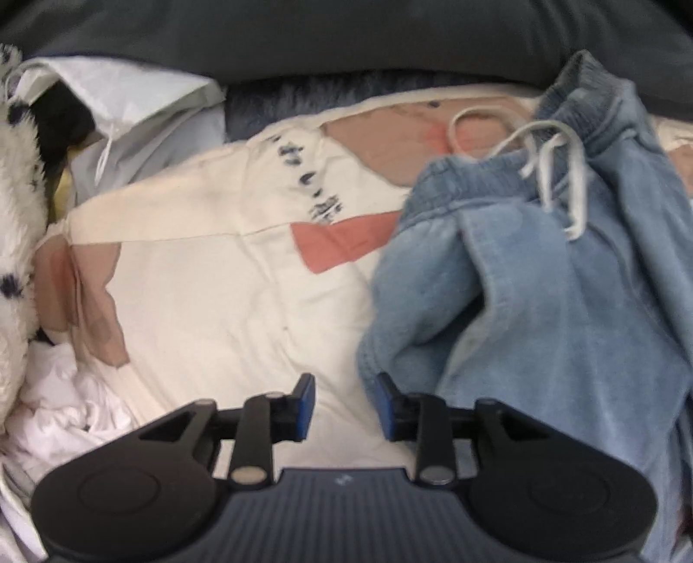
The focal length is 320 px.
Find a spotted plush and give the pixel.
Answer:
[13,195]

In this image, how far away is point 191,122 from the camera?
198 mm

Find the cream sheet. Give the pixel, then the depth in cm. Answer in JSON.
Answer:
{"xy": [208, 282], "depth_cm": 22.0}

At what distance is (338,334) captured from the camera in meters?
0.223

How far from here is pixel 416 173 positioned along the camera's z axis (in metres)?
0.217

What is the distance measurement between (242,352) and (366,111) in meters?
0.210

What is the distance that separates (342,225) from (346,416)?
13.7 centimetres

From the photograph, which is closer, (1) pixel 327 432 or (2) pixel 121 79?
(2) pixel 121 79

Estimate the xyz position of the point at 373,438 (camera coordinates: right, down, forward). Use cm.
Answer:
(2.0, 9.6, 21.7)

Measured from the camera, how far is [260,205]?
8.67 inches

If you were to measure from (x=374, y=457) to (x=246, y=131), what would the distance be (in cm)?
26.8

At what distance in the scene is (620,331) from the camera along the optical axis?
187mm

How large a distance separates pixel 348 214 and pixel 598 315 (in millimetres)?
202

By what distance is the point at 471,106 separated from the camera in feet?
0.714

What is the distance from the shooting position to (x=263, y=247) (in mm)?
222

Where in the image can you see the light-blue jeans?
(541, 303)

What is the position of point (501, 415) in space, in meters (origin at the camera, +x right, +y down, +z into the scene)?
(0.046, 0.033, 0.083)

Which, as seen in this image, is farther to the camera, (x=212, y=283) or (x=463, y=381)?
(x=212, y=283)

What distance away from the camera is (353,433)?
0.715ft
